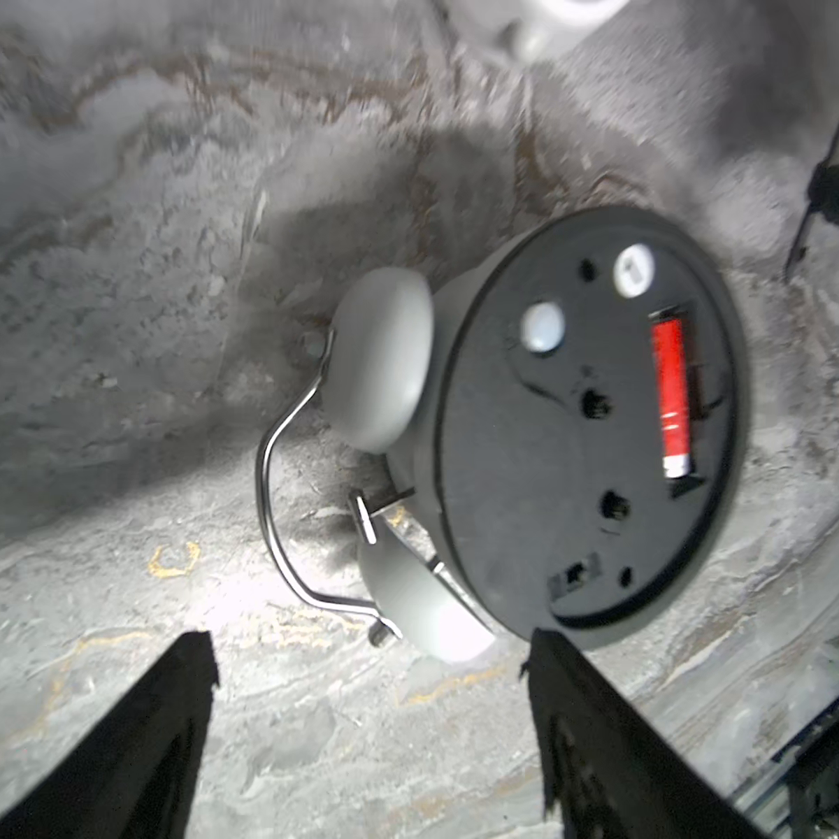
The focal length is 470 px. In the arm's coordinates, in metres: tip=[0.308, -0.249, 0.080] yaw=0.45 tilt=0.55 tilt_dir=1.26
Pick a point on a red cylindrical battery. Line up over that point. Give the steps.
Red cylindrical battery: at (673, 396)
Where the gripper would land: (298, 543)
Offset right in the image ≈ 0.102 m
Offset up in the image ≈ 0.046 m
Image right, in the arm's axes = (cos(yaw), sin(yaw)) = (cos(0.45), sin(0.45)) = (0.900, 0.435)
Image up, in the arm's axes = (-sin(yaw), cos(yaw)) = (-0.435, 0.900)
Move = offset right × image right + offset up × image up = 0.102 × (0.900, 0.435) + 0.046 × (-0.435, 0.900) = (0.072, 0.086) m
Goal = tip + move = (0.308, -0.249) + (0.072, 0.086) = (0.380, -0.163) m
Length of the move = √(0.072² + 0.086²) = 0.112 m
Already lined up (within 0.02 m)? 0.112 ≥ 0.02, so no
